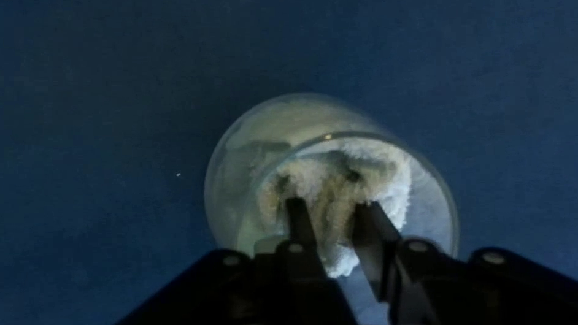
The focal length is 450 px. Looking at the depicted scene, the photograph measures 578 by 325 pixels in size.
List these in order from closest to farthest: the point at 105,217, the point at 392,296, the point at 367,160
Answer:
the point at 392,296 < the point at 367,160 < the point at 105,217

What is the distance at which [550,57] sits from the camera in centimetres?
23.9

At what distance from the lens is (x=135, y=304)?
0.259m

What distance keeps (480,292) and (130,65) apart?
0.633 ft

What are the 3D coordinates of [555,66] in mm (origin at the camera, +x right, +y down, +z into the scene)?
(134, -48, 240)

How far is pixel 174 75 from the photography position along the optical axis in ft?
0.757

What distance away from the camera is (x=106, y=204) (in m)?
0.245

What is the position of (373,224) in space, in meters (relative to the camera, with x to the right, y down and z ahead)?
(0.028, 0.020, 0.151)

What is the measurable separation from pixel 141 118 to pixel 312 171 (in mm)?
115

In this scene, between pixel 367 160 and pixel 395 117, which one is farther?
pixel 395 117

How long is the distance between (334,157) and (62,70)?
6.09 inches

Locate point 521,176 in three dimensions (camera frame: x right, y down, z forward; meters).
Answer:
(0.125, 0.008, 0.254)

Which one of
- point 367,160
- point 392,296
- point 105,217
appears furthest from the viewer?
point 105,217

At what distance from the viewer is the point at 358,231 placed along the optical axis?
168 millimetres

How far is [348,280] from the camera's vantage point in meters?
0.173

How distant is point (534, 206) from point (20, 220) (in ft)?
0.939

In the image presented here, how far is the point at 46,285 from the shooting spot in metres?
0.254

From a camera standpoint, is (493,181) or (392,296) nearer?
(392,296)

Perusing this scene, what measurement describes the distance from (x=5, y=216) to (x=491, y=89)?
0.896 feet

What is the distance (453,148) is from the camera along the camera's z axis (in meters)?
0.248

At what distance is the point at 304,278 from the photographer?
10.7cm

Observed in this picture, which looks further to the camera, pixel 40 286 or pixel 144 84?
pixel 40 286

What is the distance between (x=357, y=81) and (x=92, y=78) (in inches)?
5.42
